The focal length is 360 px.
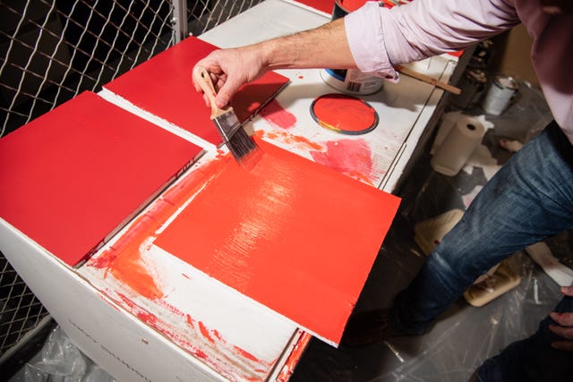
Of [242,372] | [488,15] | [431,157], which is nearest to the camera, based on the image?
[242,372]

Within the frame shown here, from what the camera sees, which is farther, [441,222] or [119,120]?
[441,222]

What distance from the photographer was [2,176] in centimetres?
63

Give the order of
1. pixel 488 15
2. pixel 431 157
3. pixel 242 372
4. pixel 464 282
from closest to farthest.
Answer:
1. pixel 242 372
2. pixel 488 15
3. pixel 464 282
4. pixel 431 157

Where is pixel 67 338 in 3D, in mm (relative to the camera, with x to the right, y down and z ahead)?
(-704, 475, 1163)

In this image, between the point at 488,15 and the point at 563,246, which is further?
the point at 563,246

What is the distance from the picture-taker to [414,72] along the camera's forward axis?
3.52ft

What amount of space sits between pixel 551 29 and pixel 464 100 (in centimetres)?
161

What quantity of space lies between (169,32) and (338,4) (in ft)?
3.03

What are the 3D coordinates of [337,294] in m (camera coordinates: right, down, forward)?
(0.08, 0.16, 0.56)

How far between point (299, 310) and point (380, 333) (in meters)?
0.80

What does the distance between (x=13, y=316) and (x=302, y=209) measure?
38.8 inches

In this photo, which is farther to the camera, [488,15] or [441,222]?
[441,222]

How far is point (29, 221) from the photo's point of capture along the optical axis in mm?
587

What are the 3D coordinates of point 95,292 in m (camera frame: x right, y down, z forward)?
(-0.29, 0.16, 0.56)

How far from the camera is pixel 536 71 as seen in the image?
663mm

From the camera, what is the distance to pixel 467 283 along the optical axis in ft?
3.31

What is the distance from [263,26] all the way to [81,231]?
875 mm

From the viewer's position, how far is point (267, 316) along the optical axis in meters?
0.56

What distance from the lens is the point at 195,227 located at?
61 cm

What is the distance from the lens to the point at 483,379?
1.08 m

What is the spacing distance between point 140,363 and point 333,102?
74cm

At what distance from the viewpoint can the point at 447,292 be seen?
103 cm
